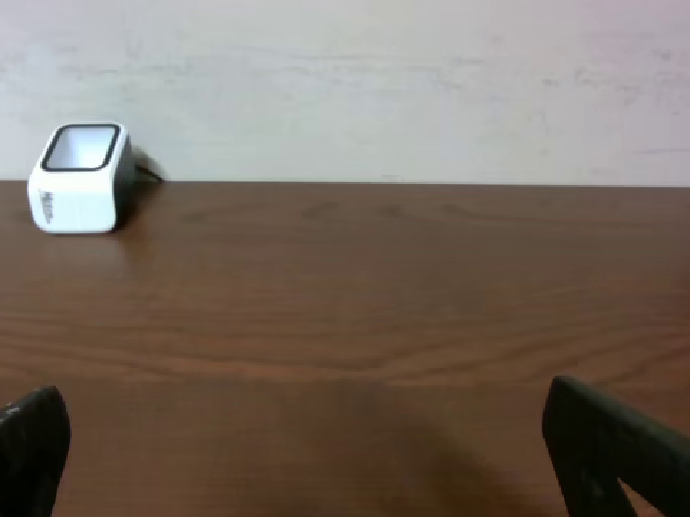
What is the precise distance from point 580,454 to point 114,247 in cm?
45.1

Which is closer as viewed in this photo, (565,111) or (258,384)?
(258,384)

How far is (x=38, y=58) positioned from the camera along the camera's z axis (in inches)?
19.41

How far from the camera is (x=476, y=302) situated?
1.306ft

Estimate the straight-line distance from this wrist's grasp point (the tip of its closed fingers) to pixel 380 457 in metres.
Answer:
0.193

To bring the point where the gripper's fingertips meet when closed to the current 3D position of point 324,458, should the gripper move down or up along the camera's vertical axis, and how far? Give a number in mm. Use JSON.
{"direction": "down", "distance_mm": 79}

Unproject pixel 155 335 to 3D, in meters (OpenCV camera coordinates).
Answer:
(-0.144, 0.058, 0.341)

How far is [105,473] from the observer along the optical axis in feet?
0.808

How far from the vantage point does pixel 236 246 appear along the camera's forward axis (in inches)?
17.98

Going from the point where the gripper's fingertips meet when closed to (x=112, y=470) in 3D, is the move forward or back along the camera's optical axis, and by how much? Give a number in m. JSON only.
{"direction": "forward", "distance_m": 0.153}

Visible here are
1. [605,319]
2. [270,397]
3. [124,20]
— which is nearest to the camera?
[270,397]

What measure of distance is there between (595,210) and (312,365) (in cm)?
40.4

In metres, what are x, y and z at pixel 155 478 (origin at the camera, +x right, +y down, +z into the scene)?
(-0.104, 0.121, 0.246)

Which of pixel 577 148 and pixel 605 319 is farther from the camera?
pixel 577 148

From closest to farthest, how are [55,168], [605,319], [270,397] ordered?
[270,397], [605,319], [55,168]

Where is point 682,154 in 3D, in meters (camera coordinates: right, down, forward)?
(0.407, -0.127, 0.605)

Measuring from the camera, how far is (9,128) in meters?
0.532

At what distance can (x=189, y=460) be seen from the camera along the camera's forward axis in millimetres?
257

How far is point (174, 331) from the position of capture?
0.347 metres

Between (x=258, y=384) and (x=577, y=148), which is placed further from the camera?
(x=577, y=148)

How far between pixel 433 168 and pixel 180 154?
1.037 feet

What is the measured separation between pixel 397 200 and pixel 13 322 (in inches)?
16.00

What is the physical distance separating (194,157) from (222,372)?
1.120 feet

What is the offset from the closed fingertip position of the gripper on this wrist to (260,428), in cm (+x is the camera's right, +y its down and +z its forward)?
(-4.1, 6.9, 18.4)

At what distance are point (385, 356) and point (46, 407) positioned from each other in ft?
0.902

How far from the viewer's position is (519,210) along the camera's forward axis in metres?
0.548

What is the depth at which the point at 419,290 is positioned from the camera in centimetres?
40.8
